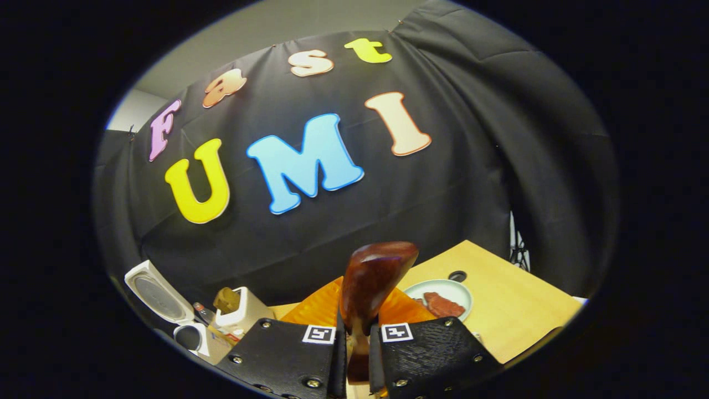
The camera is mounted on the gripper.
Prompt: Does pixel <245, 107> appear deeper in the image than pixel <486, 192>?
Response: No.

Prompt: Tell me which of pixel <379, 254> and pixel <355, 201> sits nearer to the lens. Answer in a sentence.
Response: Pixel <379, 254> is in front.

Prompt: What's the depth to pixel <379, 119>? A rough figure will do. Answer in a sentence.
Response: I'd say 586 mm.

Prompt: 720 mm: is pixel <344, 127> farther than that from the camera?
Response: No.

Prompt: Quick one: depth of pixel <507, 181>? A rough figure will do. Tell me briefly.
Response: Estimated at 521 mm.

